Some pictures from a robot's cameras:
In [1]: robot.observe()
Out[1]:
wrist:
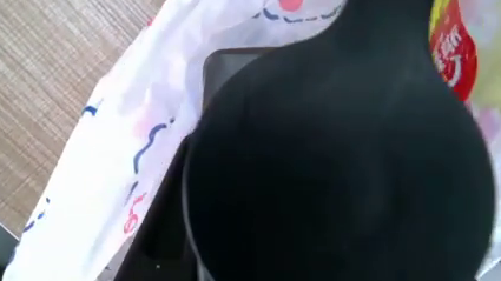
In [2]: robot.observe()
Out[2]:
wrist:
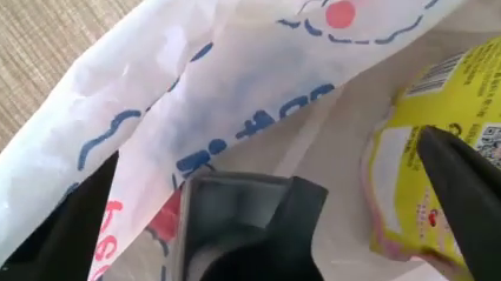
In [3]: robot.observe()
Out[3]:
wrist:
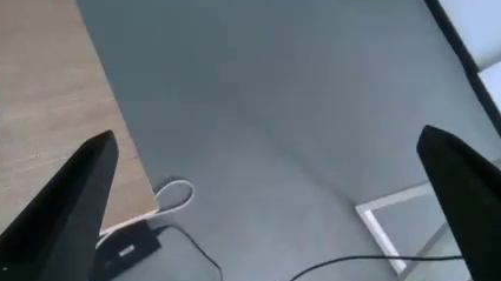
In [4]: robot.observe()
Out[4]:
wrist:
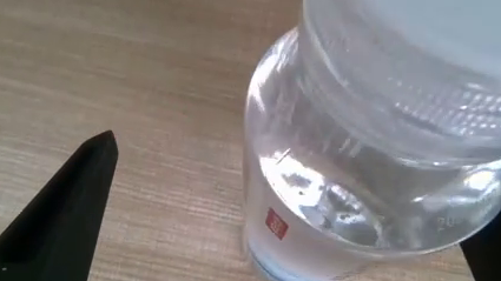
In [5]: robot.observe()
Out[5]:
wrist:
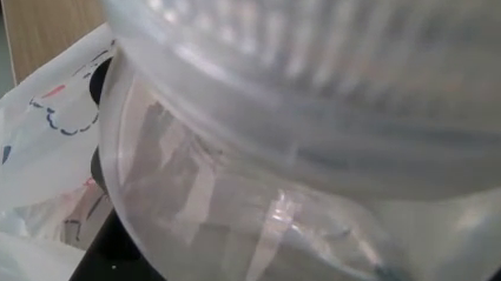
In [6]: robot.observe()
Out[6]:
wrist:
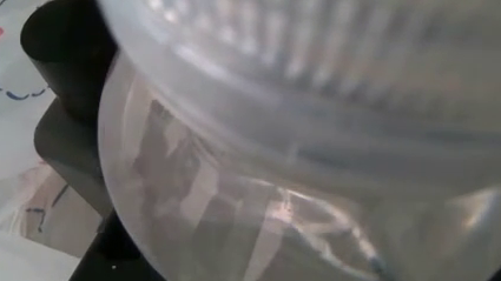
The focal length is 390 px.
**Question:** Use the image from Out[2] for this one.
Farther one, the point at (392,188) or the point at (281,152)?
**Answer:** The point at (281,152)

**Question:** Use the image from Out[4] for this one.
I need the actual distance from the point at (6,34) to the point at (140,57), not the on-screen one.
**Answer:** 10.1 cm

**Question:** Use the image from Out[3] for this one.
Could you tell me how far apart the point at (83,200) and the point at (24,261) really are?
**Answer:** 2.3 cm

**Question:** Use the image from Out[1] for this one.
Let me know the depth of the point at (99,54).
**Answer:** 23.0 cm

